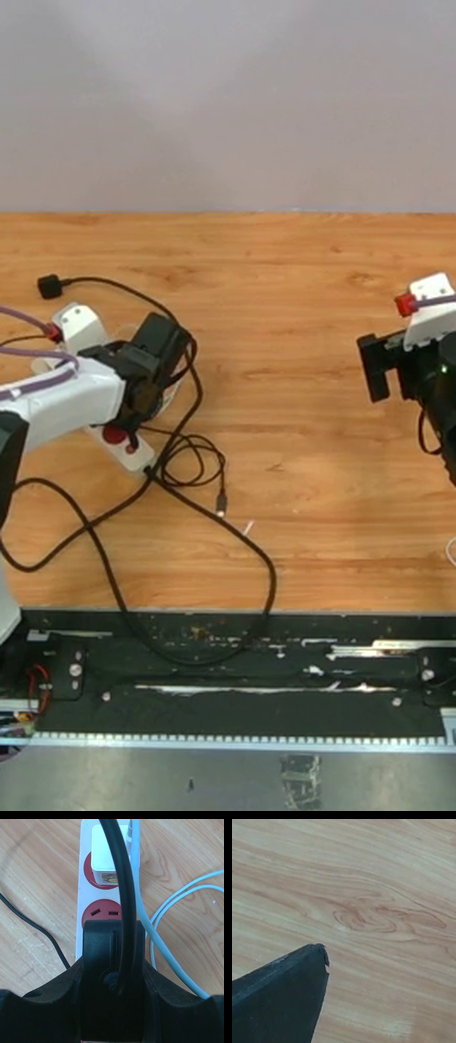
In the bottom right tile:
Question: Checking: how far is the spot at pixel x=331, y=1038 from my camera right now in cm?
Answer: 32.5

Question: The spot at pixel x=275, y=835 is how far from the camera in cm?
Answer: 37.7

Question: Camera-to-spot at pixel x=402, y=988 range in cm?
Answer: 33.4

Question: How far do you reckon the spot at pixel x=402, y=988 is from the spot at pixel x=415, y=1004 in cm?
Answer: 1.5

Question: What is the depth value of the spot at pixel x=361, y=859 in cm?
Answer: 36.8

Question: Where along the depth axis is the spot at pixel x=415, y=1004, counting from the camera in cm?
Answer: 32.9

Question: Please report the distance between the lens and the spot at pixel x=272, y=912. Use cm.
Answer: 35.6

